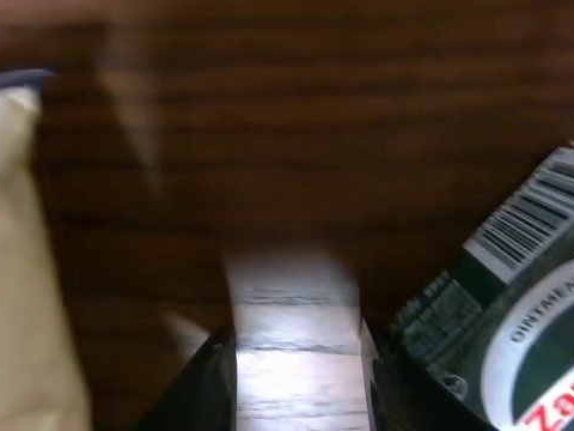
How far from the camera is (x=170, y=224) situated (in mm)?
90

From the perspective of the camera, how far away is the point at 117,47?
0.256 ft

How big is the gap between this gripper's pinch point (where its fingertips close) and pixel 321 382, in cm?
1.9

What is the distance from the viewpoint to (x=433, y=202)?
9.1 centimetres

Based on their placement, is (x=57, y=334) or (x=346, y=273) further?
(x=346, y=273)

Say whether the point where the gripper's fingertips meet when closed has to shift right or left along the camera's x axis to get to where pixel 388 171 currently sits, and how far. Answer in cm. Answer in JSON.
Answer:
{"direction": "right", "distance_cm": 2.3}

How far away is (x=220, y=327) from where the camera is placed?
3.60 inches

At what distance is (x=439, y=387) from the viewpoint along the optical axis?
6.2cm

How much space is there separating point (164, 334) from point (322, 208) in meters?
0.052

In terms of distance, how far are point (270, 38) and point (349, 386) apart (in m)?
0.090

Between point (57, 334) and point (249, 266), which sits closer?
point (57, 334)

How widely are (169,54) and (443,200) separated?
0.225 ft

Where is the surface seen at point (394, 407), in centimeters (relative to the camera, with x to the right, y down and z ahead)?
(1.9, 3.4, 6.8)

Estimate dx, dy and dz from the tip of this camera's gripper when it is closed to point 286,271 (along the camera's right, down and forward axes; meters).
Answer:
(0.000, -0.021, 0.000)

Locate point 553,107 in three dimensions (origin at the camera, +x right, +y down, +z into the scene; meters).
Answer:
(0.059, -0.024, 0.085)

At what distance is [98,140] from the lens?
0.084m

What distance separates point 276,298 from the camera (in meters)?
0.098

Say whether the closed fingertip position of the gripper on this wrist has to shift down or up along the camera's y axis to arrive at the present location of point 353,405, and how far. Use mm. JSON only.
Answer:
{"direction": "down", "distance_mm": 19}

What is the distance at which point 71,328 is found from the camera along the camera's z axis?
0.321 feet

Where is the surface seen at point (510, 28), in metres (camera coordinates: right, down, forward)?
(0.046, -0.039, 0.080)

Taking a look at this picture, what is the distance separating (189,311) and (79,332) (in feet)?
0.094

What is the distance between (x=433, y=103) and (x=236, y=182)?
0.153ft

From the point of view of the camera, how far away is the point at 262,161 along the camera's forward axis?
0.284 feet
